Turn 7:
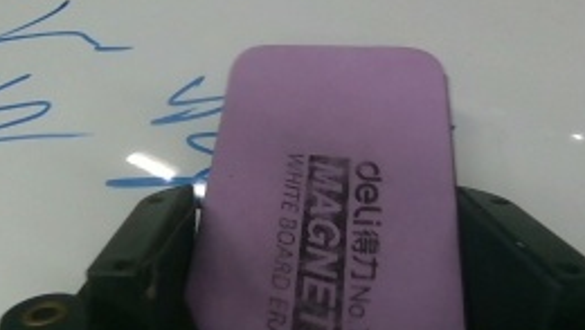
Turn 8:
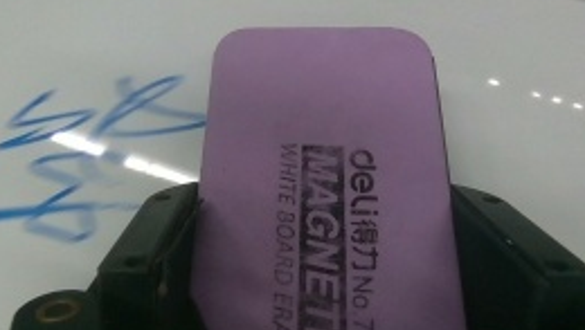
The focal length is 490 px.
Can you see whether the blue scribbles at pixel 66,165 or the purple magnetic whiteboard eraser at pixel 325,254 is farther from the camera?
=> the blue scribbles
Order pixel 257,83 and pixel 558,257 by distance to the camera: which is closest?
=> pixel 558,257
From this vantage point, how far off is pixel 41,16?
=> about 6.1in
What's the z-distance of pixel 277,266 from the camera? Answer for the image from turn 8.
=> about 3.2in
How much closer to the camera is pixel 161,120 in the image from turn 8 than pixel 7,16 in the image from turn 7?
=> 1.5in
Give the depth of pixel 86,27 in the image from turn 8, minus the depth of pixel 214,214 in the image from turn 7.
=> 2.6in
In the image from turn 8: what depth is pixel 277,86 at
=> about 3.7in
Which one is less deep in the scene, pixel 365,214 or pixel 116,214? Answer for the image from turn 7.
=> pixel 365,214
